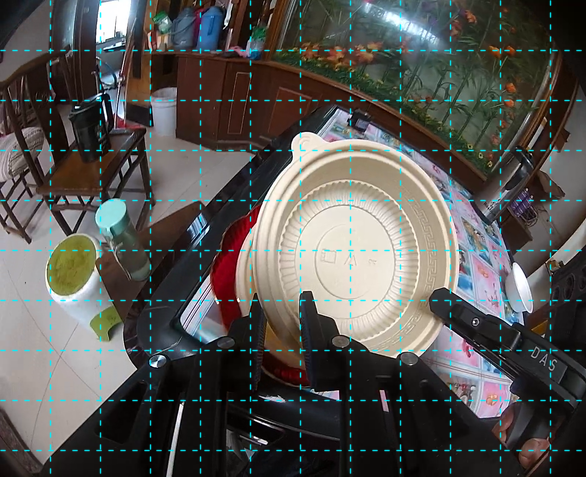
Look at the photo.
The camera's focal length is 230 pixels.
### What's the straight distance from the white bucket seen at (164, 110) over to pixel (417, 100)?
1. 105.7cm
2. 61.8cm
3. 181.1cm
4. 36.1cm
3. 181.1cm

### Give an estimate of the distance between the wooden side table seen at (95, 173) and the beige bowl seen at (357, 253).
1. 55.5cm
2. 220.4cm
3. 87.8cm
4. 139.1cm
3. 87.8cm

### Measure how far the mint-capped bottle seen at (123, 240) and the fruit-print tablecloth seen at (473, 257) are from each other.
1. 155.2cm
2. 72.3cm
2. 72.3cm

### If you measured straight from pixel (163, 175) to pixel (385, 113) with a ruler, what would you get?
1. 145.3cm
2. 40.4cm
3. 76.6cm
1. 145.3cm

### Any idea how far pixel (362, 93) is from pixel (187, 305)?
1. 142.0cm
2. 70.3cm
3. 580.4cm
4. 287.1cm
1. 142.0cm

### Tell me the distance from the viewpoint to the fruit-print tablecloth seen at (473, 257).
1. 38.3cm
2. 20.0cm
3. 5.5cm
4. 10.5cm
1. 38.3cm

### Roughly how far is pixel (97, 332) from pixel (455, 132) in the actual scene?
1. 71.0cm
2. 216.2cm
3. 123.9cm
2. 216.2cm

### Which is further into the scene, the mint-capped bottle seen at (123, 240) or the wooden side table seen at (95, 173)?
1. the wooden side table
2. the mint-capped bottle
1. the wooden side table

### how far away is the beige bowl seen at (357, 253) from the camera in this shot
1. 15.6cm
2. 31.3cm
1. 15.6cm

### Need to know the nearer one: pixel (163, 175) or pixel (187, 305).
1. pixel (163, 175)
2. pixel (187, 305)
2. pixel (187, 305)

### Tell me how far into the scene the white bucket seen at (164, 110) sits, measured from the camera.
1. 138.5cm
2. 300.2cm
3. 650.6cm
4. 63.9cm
1. 138.5cm

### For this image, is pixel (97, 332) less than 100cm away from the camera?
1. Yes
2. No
1. Yes

